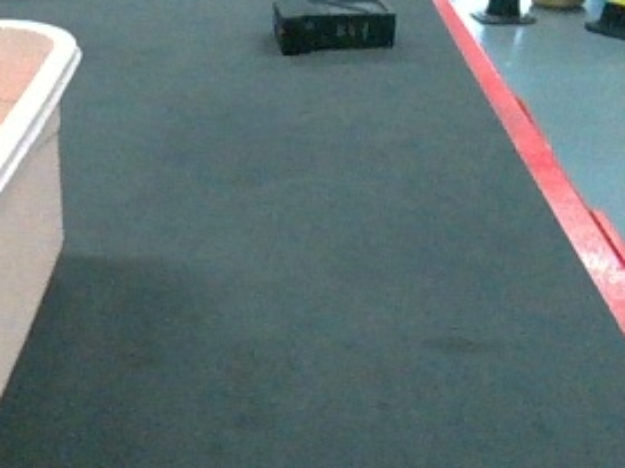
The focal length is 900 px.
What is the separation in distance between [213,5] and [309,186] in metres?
0.622

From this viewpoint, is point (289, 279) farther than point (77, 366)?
Yes

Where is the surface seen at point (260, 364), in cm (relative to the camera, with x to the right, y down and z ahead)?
(-3.0, 7.4, 49.9)

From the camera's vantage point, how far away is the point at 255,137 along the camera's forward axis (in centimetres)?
82.7

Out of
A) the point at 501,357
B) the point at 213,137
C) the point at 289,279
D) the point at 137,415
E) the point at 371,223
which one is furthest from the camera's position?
the point at 213,137

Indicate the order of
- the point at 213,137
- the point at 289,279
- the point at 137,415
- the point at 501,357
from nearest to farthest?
the point at 137,415 → the point at 501,357 → the point at 289,279 → the point at 213,137

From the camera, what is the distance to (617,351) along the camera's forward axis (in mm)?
527

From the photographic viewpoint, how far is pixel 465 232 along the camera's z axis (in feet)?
2.174

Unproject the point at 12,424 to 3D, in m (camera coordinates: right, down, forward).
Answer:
(-0.152, 0.097, 0.441)

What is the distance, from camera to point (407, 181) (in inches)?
29.42

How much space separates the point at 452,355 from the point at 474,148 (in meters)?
0.342

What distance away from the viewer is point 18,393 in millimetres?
463

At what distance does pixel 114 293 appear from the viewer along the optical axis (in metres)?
0.562

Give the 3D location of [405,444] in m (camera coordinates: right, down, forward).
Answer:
(0.046, 0.105, 0.444)

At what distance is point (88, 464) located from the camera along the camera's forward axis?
418mm

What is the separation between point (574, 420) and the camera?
468 mm

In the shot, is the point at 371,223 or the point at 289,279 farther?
the point at 371,223

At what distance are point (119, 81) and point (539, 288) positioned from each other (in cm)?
54.5

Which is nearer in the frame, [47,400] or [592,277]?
[47,400]

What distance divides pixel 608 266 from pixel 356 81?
0.424 metres

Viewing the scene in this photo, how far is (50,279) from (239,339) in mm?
142

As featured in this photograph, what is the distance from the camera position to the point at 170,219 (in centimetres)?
66.4

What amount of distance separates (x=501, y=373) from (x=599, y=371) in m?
0.056
